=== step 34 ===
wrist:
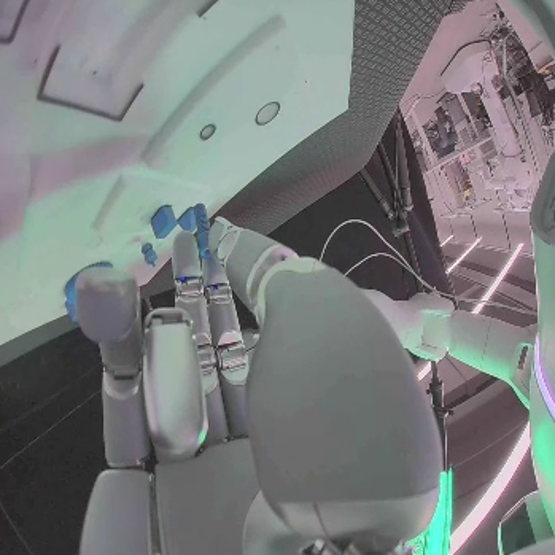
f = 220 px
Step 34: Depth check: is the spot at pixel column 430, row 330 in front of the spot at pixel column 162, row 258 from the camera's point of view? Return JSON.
{"estimate": false}

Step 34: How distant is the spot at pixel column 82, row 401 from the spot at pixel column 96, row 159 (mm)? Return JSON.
{"estimate_mm": 808}

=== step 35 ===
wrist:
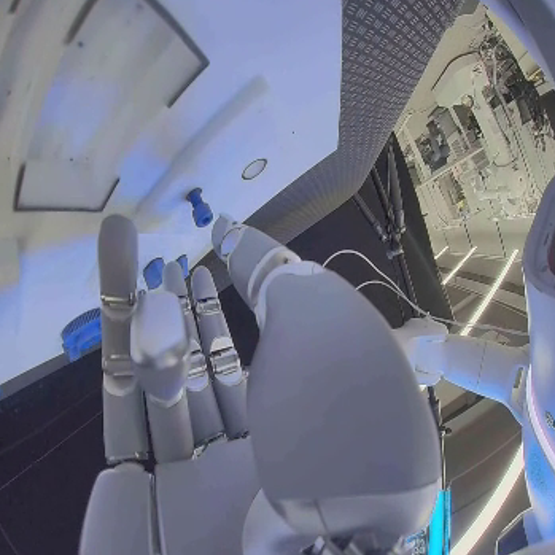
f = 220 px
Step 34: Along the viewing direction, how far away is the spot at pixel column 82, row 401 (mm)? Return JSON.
{"estimate_mm": 497}

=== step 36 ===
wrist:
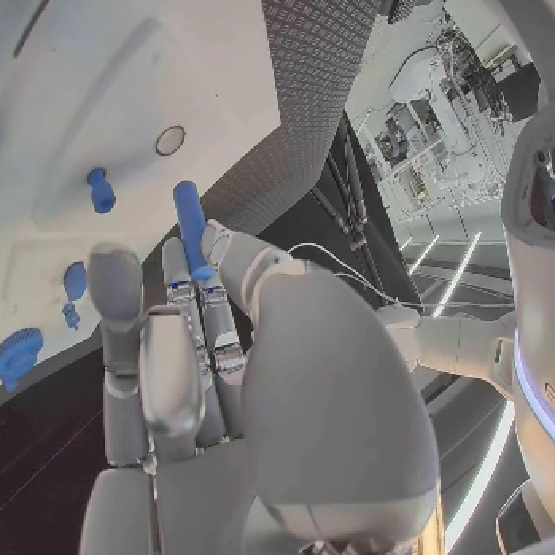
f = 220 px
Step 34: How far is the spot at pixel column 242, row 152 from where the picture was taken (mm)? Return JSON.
{"estimate_mm": 189}

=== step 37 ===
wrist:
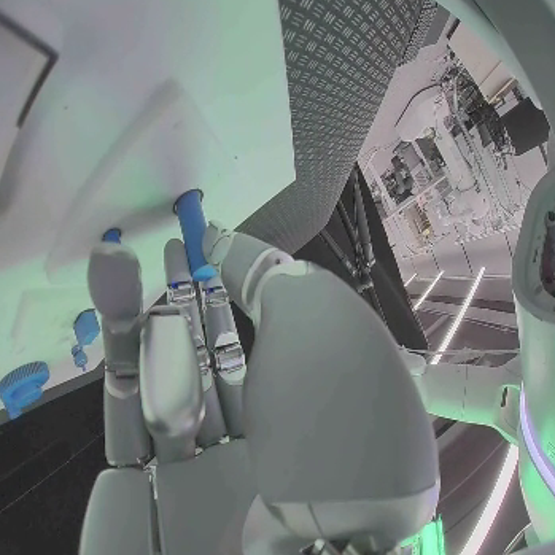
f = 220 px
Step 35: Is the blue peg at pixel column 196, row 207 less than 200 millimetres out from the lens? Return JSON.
{"estimate": true}

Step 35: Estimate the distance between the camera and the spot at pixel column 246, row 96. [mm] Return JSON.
{"estimate_mm": 98}

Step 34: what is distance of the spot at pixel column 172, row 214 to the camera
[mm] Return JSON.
{"estimate_mm": 185}

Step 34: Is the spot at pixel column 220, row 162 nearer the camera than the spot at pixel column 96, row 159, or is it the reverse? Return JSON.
{"estimate": "spot at pixel column 96, row 159"}

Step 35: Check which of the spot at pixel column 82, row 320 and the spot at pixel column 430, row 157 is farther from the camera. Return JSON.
{"estimate": "spot at pixel column 430, row 157"}

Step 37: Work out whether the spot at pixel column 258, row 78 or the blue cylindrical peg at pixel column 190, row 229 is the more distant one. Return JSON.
{"estimate": "blue cylindrical peg at pixel column 190, row 229"}

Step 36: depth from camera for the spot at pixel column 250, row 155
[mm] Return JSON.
{"estimate_mm": 231}

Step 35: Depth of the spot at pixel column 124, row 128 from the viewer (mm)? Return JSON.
{"estimate_mm": 55}

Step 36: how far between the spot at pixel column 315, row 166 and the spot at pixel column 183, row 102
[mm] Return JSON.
{"estimate_mm": 357}

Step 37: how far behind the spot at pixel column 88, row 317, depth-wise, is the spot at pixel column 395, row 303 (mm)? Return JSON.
{"estimate_mm": 1144}

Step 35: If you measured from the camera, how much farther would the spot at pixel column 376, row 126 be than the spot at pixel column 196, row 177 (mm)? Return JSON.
{"estimate_mm": 101}

